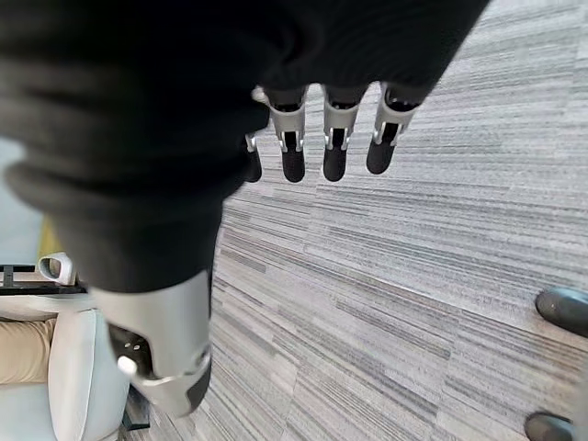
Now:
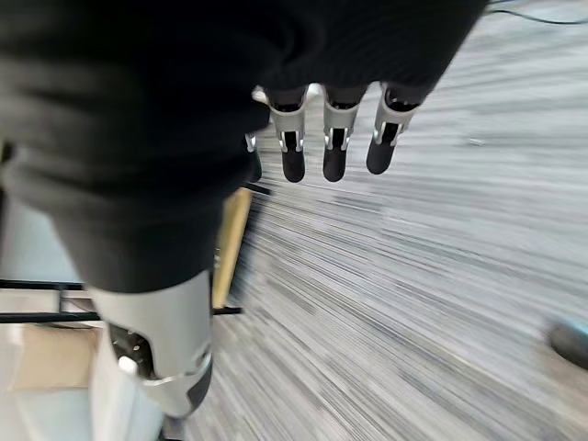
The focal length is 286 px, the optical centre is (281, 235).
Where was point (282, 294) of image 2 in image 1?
[234, 260]
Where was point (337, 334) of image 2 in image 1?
[283, 286]
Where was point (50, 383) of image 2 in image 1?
[4, 380]
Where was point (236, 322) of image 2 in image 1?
hidden
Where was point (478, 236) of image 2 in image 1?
[389, 178]
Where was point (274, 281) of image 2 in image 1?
[228, 250]
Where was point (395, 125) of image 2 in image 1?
on the gripper
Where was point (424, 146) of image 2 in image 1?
hidden
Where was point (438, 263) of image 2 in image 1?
[361, 206]
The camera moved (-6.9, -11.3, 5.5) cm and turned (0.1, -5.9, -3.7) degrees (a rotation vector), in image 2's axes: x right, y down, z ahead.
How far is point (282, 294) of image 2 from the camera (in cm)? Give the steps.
In image 1: (234, 260)
Lens distortion: small
With the camera's turn undone = (234, 260) rotated by (-0.1, 5.9, 3.7) degrees = (262, 258)
Parallax in y = 258 − 294 = -36 px
Pixels from centre = 258 − 235 = 23 px
Depth = (focal length × move down − pixels from centre × move ahead) / parallax = (286 × (-11.3) − 23 × 5.5) / (-36) = (-3231.8 − 126.5) / (-36) = -3358.3 / (-36) = 93.3 cm
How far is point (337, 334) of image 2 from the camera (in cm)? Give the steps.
In image 1: (283, 286)
Lens distortion: small
With the camera's turn undone = (283, 286) rotated by (-0.1, 5.9, 3.7) degrees = (309, 288)
Parallax in y = 288 − 334 = -46 px
Pixels from centre = 288 − 235 = 53 px
Depth = (focal length × move down − pixels from centre × move ahead) / parallax = (286 × (-11.3) − 53 × 5.5) / (-46) = (-3231.8 − 291.5) / (-46) = -3523.3 / (-46) = 76.6 cm
